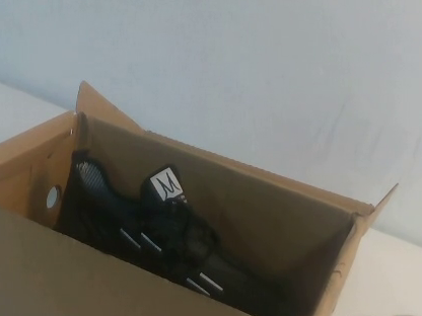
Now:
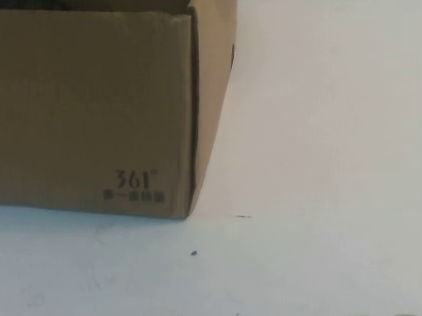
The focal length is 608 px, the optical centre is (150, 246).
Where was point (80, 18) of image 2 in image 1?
[229, 311]
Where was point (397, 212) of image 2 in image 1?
out of view
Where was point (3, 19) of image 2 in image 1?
[176, 291]
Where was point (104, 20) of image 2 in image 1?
out of view
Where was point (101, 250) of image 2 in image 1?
out of view
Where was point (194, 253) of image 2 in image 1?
out of view
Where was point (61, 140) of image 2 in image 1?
out of view
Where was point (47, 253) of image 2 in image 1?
out of view
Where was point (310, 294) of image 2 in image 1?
out of view
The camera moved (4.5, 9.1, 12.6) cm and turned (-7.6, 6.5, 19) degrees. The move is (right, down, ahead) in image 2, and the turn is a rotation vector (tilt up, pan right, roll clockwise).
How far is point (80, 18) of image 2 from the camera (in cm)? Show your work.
Same point in image 1: (229, 311)
Lens distortion: small
With the camera's turn undone = (229, 311) rotated by (7.6, -6.5, -19) degrees = (164, 214)
Parallax in y = 214 - 18 = 196 px
Pixels from centre = 214 - 246 = -32 px
Depth = (focal length * move down - pixels from centre * move ahead) / parallax = (608 * 9.1 - (-32) * 12.6) / 196 = (5532.8 - (-403.2)) / 196 = 5936 / 196 = 30.3 cm
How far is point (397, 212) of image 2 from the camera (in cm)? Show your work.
Same point in image 1: out of view, so can't triangulate
Estimated depth ~ 39.6 cm
